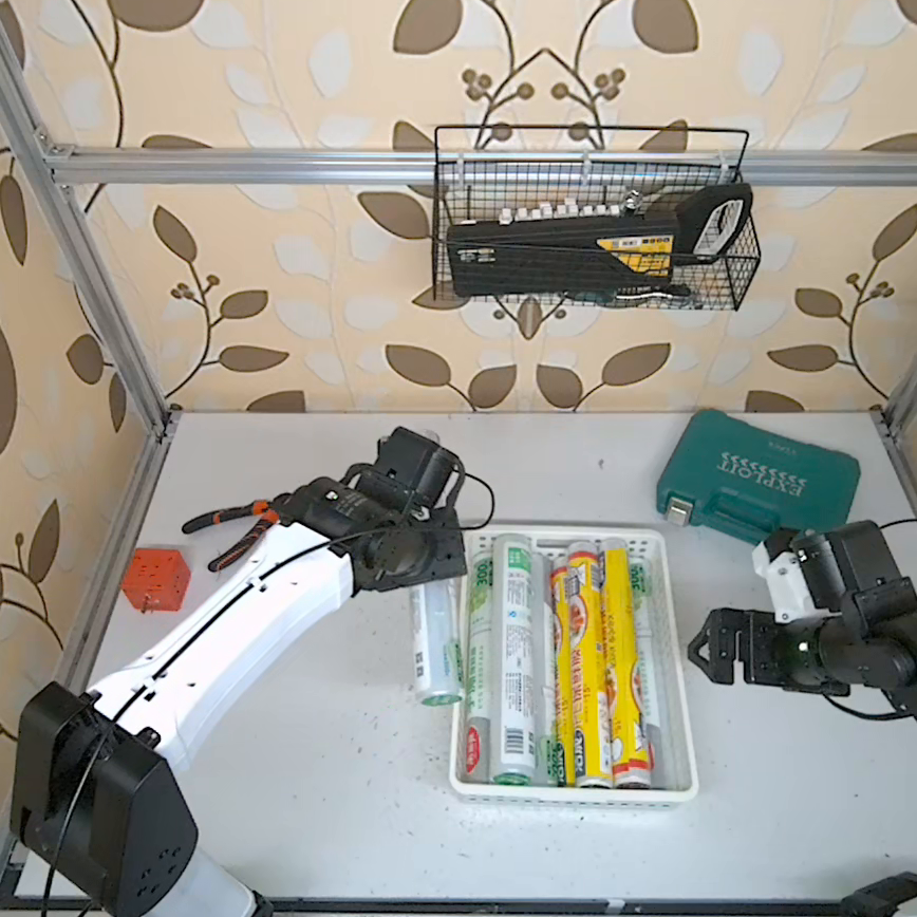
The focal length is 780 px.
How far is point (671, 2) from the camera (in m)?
0.812
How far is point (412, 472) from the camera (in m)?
0.624
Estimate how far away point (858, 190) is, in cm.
97.2
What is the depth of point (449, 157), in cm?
91.0
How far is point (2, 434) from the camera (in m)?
0.897
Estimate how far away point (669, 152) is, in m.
0.928
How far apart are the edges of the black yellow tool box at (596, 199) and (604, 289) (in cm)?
9.5
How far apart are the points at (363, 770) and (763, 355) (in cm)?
82.6
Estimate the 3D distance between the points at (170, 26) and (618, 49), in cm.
48.3
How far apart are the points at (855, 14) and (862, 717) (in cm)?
71.8
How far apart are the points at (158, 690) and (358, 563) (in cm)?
15.6
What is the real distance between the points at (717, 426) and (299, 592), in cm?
82.4
